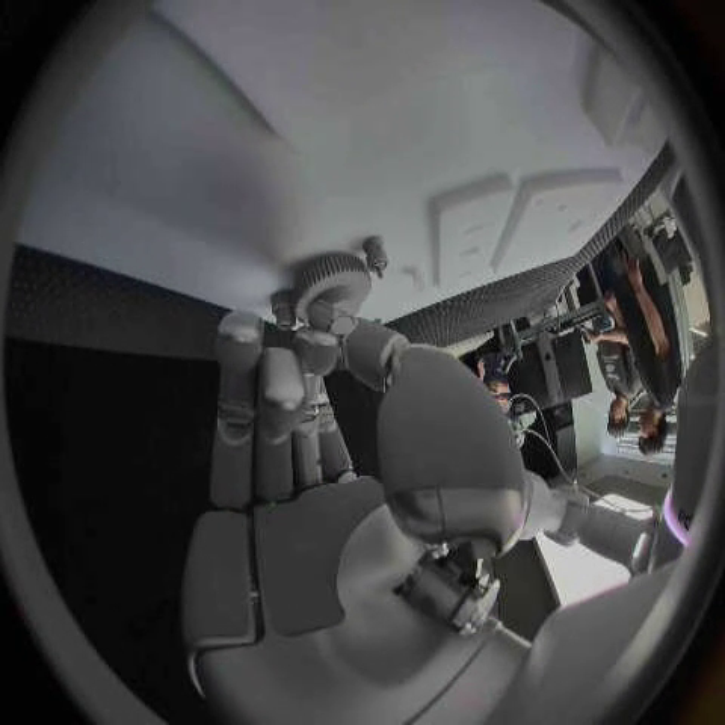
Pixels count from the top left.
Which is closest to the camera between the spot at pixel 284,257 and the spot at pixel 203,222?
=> the spot at pixel 203,222
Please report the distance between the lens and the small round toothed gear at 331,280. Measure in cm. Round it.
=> ~12 cm
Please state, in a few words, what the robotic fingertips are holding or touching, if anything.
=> A round, ridged, gear-like part.
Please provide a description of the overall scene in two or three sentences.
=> The image is a wide-angle, upside-down view from a robot's wrist, in which a grey multi-fingered robotic hand reaches towards a small ridged part at a pale surface. Other pale, flat shapes lie on that surface. In the background at the right, people in dark clothing appear inverted among equipment and cables.
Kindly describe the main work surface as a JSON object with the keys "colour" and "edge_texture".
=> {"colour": "white or light grey", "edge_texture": "dark and finely patterned"}
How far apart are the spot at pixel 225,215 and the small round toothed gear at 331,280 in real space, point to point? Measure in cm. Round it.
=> ~7 cm
